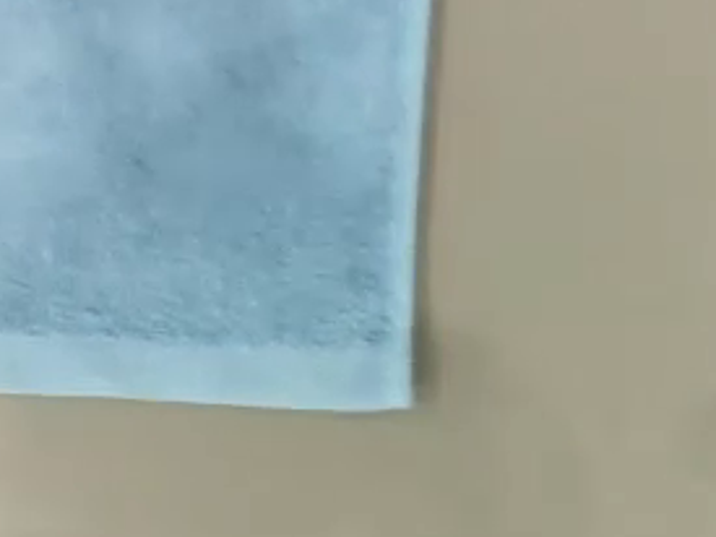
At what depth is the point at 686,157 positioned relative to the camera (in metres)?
0.250

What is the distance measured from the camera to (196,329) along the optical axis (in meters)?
0.279

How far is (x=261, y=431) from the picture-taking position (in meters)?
0.280

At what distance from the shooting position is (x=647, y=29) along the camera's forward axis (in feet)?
0.811

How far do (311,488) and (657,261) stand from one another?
12.3 cm

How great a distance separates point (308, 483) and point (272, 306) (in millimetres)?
55

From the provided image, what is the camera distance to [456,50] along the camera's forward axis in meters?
0.256

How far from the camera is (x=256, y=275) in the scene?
0.273 meters

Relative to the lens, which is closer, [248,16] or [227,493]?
[248,16]

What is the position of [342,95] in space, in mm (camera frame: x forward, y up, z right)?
(262, 49, -4)

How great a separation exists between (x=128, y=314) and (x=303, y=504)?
79 mm

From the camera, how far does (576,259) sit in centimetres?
25.9

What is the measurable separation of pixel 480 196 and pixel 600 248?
3.6cm

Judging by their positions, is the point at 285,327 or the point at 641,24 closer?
the point at 641,24

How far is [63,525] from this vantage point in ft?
0.972

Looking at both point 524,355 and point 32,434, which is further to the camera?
point 32,434

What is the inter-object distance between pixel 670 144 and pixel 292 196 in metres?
0.106

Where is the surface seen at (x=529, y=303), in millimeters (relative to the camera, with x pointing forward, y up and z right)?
(262, -9, 48)

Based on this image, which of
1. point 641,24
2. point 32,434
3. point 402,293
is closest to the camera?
point 641,24

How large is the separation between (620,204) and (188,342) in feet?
0.433

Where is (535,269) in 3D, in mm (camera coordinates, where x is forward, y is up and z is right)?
(261, 0, 49)

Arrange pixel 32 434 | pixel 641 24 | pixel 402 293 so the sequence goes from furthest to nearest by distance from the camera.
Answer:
pixel 32 434 → pixel 402 293 → pixel 641 24

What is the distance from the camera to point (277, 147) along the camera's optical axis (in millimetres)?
267
